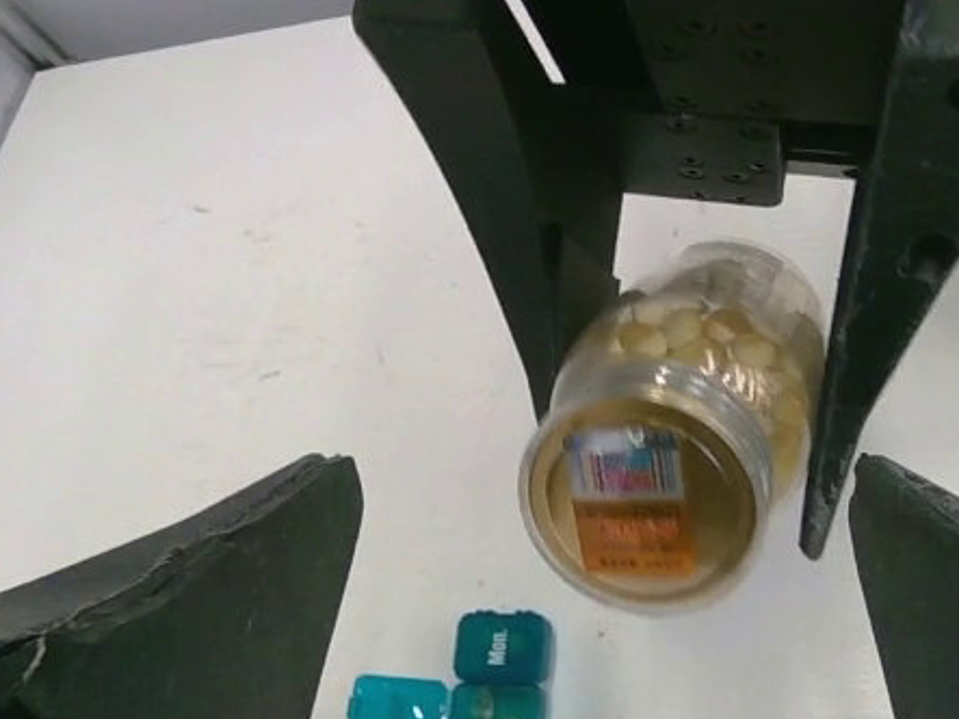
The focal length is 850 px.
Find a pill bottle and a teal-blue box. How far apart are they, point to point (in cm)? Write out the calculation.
Pill bottle: at (667, 447), depth ≈ 12.8 cm
Teal-blue box: at (503, 648), depth ≈ 35.8 cm
Offset in the image plane ≈ 11.6 cm
Depth offset = 35.8 - 12.8 = 23.0 cm
Total distance = sqrt(offset in the image plane^2 + depth offset^2) = sqrt(11.6^2 + 23.0^2) = 25.8 cm
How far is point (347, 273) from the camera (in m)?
0.500
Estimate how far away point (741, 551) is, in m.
0.131
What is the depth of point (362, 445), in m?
0.446
